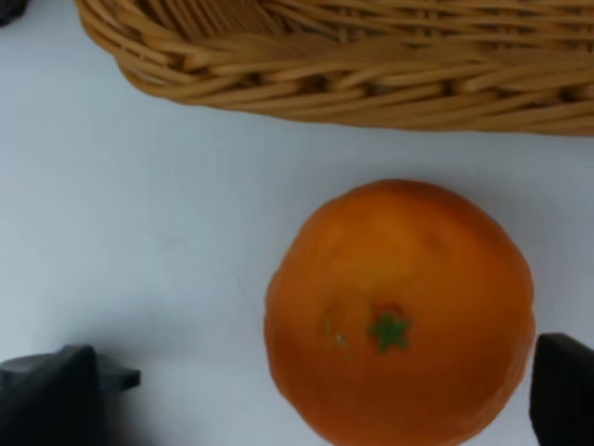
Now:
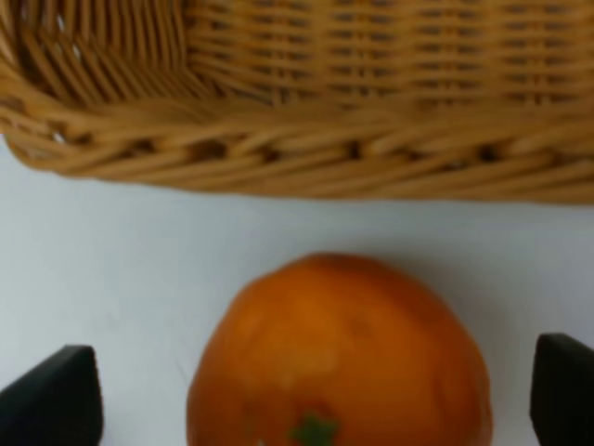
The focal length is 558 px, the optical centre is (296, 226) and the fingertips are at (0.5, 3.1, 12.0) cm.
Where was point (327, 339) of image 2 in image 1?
[404, 251]
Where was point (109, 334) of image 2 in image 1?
[174, 254]
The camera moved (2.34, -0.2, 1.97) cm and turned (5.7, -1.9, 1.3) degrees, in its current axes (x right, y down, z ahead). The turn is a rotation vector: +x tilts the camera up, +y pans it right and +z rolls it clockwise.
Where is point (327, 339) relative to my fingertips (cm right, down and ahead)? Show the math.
Match in image 1: (404, 251)
Lens distortion: small
Corrected for the turn = (404, 251) rotated by (-5.7, 1.9, -1.3) degrees = (426, 305)
Disparity in x = 426 − 327 = 99 px
Pixels from centre = 426 − 296 = 130 px
Depth = (focal length × move right − pixels from centre × move ahead) ÷ disparity = (558 × 2.34 − 130 × 1.97) ÷ 99 = (1305.72 − 256.1) ÷ 99 = 1049.62 ÷ 99 = 10.6 cm
Right of the camera = (x − centre x) × depth ÷ focal length = (327 − 296) × 10.6 ÷ 558 = 0.6 cm
Down from the camera = (y − centre y) × depth ÷ focal length = (339 − 226) × 10.6 ÷ 558 = 2.1 cm
Offset = (right, down, depth) − fingertips = (0.6, 2.1, 10.6) − (0.5, 3.1, 12.0) = (0.1, -1.0, -1.4) cm
Between the fingers? maybe
